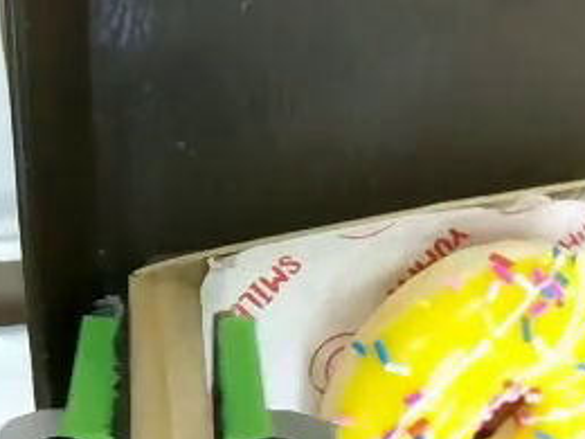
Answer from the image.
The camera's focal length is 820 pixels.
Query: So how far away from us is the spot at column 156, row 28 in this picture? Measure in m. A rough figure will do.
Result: 0.16 m
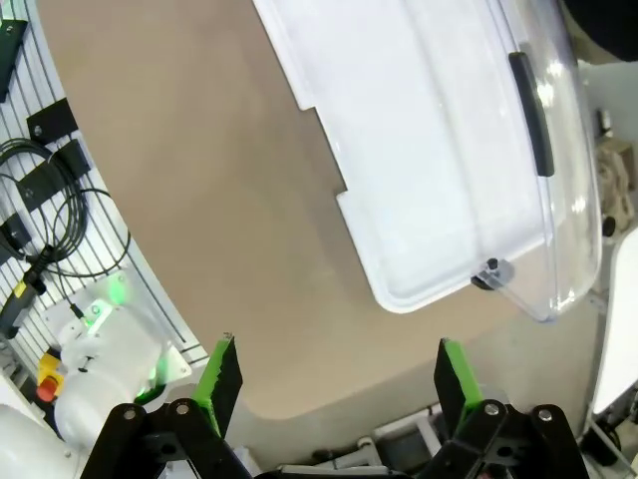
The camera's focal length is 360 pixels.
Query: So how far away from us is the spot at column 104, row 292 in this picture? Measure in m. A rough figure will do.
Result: 0.55 m
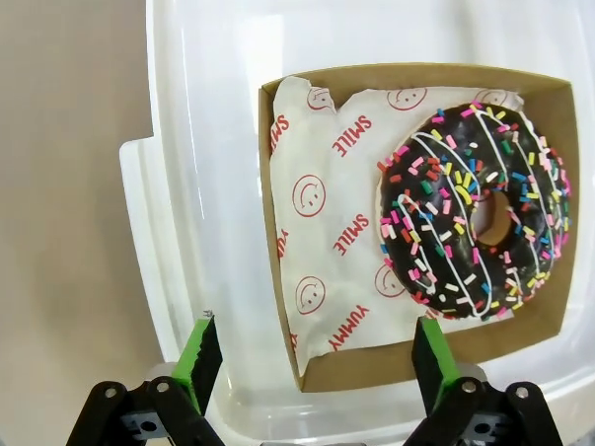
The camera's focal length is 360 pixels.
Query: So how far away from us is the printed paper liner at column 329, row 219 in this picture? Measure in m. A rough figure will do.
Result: 0.16 m
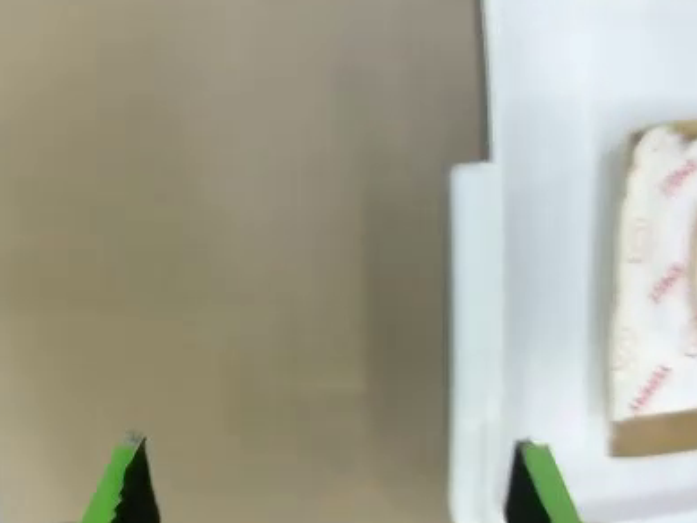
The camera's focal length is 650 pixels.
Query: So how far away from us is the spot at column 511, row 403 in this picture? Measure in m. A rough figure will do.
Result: 0.27 m
